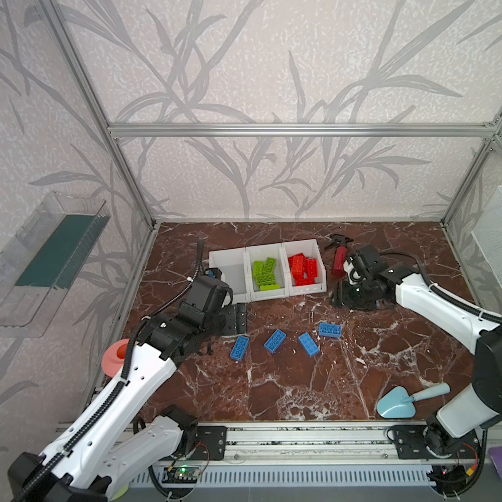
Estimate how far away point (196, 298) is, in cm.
55.8
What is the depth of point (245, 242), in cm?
116.6
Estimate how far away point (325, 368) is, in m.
0.868
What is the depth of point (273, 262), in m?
1.066
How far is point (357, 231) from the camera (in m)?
1.207
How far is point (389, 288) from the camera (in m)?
0.628
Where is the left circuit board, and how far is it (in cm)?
(168, 473), 70.9 cm
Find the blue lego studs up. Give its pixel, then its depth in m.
(310, 346), 0.893 m
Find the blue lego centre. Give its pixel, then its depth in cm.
(274, 342), 89.6 cm
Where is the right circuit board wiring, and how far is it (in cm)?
(451, 480), 73.3 cm
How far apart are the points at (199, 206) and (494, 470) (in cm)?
117.2
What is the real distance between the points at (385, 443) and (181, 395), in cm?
53.1
